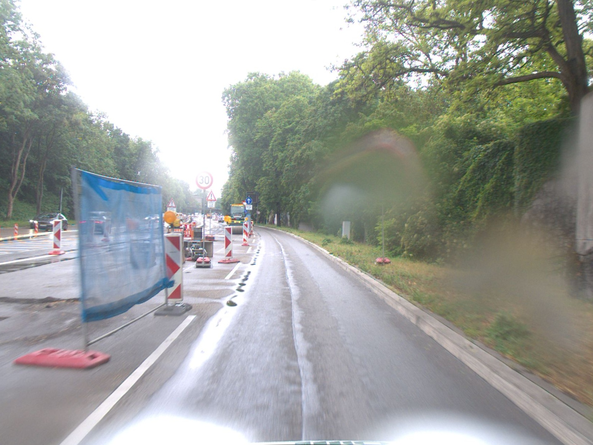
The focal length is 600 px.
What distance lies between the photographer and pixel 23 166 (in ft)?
198

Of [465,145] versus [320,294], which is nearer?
[320,294]

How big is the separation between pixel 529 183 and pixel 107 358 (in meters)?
13.7

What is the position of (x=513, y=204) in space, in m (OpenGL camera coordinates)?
(7.35, 0.57, -20.10)

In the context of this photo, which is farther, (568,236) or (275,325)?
(568,236)

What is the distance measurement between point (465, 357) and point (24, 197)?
69.6m

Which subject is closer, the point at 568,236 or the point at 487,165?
the point at 568,236

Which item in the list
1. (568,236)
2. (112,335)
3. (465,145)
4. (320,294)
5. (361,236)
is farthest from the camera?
(361,236)

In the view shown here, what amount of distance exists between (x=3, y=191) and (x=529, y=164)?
180ft

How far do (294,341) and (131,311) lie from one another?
7.02ft

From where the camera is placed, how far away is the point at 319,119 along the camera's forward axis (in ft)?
217

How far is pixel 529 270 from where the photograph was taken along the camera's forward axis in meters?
17.0

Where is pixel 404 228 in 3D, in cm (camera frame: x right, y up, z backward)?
(432, -22, -2380)

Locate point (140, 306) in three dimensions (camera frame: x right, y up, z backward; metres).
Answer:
(-2.14, -1.10, -8.29)

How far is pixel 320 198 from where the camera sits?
59134mm

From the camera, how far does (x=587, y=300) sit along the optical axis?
1181cm

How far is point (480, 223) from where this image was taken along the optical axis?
2030 centimetres

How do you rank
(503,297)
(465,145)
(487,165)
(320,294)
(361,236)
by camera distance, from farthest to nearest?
(361,236), (465,145), (487,165), (320,294), (503,297)

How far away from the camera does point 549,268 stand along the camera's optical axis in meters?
16.1

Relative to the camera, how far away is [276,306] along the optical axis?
1083 cm

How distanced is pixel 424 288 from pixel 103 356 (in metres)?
7.29

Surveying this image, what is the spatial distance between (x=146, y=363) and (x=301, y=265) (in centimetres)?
1406

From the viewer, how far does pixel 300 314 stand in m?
9.75
